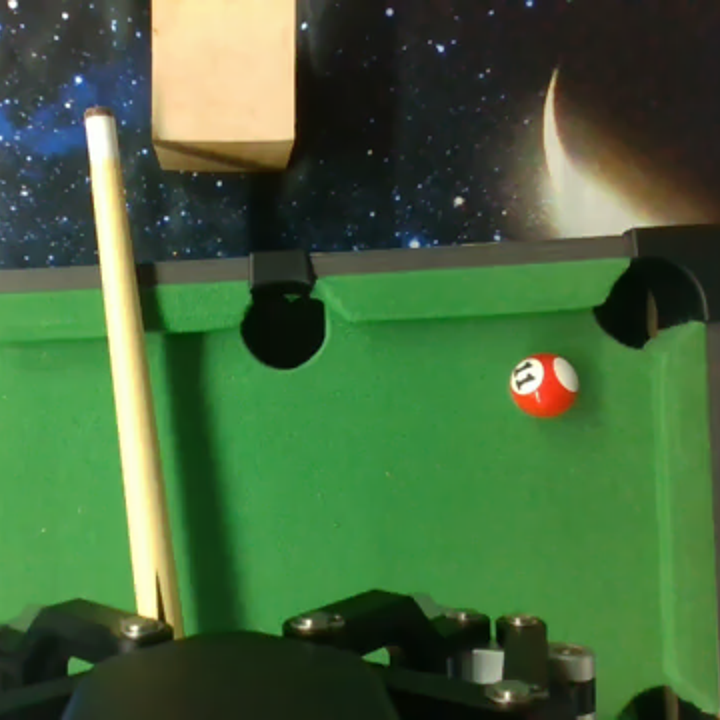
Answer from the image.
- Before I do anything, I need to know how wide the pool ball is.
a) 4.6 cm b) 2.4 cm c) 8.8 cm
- b) 2.4 cm
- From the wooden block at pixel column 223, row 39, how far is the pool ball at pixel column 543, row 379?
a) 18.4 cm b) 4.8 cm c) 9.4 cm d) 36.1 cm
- a) 18.4 cm
